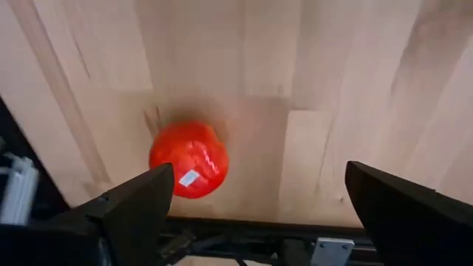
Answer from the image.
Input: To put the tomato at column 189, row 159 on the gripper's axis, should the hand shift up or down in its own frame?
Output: Down
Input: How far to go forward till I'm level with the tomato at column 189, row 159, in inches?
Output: 4.1 inches
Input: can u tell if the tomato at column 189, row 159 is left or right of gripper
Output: Left
